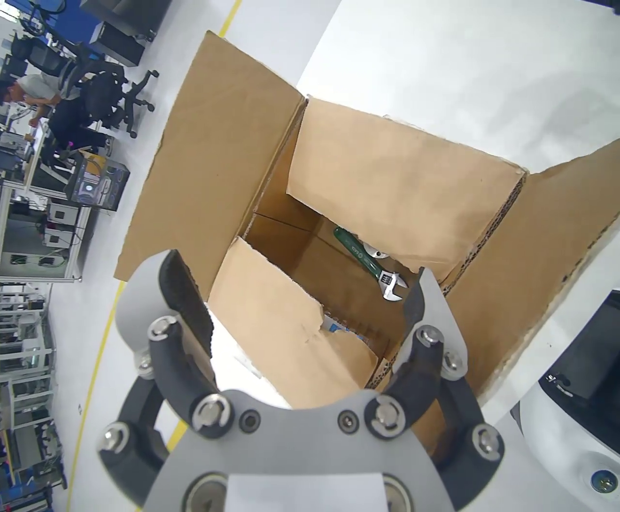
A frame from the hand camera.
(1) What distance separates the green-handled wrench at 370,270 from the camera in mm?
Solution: 373
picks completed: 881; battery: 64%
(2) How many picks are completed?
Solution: 881 picks
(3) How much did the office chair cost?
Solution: Can't tell from the photo.
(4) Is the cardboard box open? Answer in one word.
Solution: Yes
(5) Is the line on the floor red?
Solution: No, the line on the floor is yellow.
